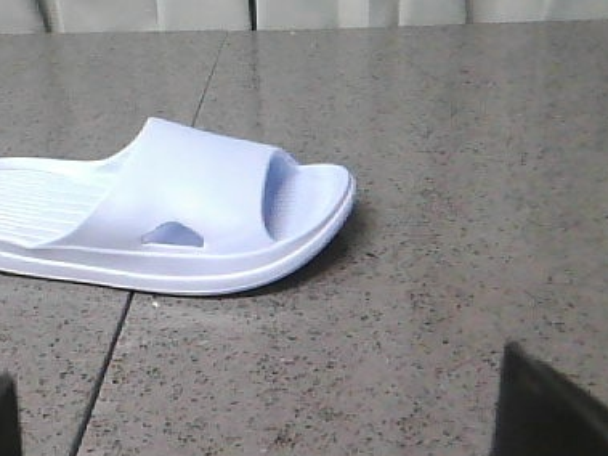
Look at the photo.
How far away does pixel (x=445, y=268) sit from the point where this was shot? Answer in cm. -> 41.7
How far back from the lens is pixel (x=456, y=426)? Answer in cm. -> 32.9
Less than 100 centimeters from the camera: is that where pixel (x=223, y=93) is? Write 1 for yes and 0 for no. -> 1
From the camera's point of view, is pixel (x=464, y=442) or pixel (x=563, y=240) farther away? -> pixel (x=563, y=240)
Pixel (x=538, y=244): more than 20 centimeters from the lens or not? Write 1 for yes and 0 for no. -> 1
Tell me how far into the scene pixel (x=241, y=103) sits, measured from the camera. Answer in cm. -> 59.7
